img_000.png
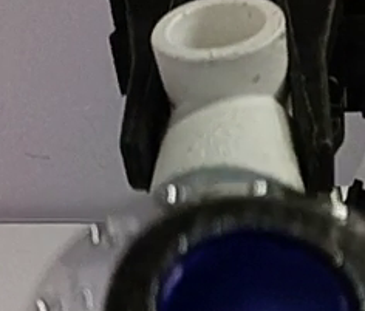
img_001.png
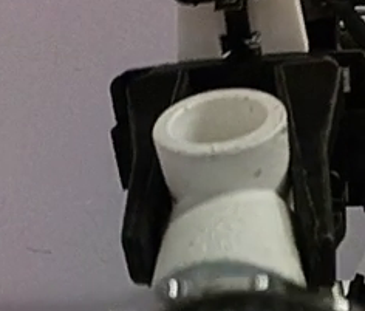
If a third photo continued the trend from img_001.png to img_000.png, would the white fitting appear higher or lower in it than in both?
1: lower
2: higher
2

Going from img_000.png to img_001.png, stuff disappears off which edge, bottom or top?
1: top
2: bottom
2

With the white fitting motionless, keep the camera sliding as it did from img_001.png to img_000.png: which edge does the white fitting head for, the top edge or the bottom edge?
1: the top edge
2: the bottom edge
1

